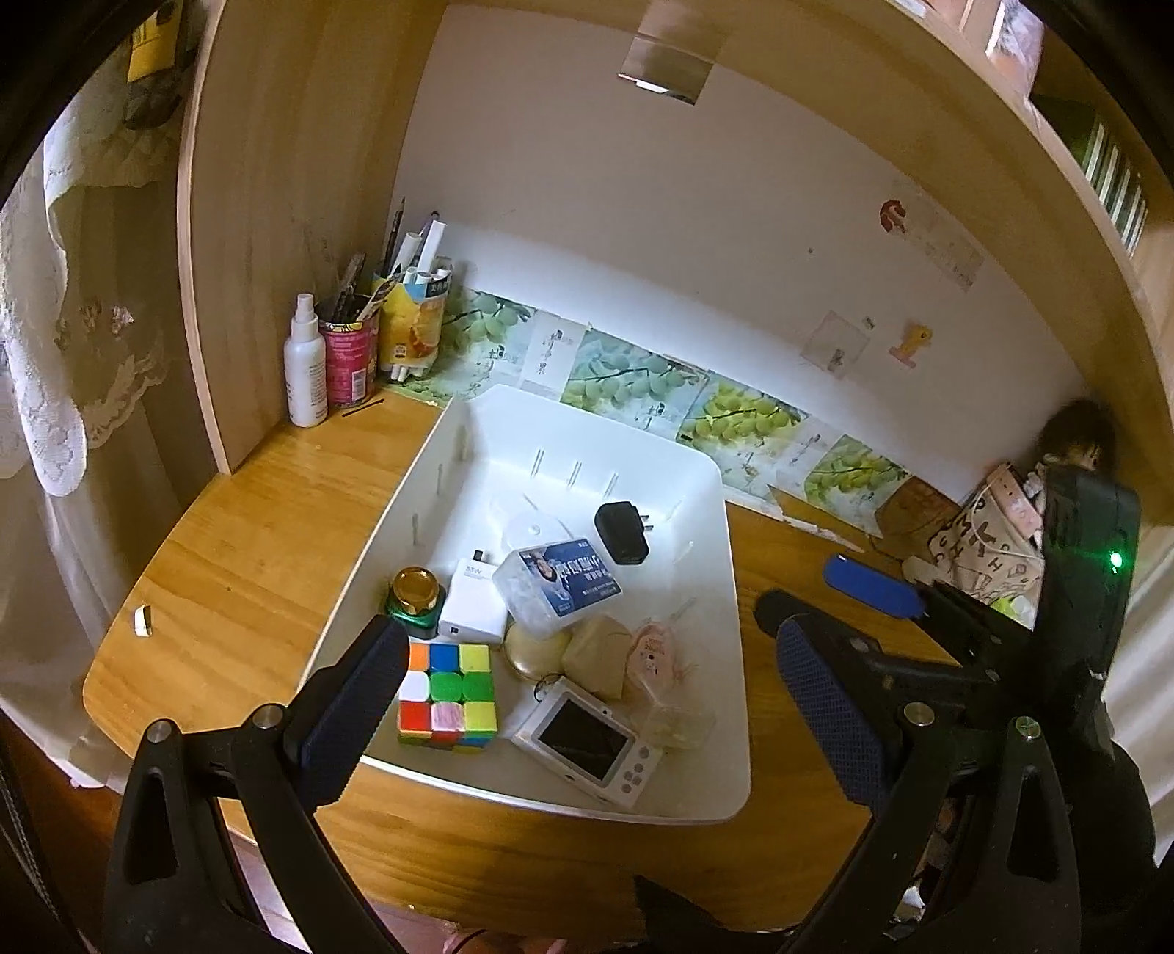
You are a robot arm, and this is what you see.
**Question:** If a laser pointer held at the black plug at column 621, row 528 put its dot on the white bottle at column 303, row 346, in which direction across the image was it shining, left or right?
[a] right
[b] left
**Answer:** [b] left

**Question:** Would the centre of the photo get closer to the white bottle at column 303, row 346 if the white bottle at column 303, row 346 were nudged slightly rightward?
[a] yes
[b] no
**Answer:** [a] yes

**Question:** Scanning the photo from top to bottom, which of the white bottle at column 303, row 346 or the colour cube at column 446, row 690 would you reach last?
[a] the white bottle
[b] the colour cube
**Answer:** [b] the colour cube

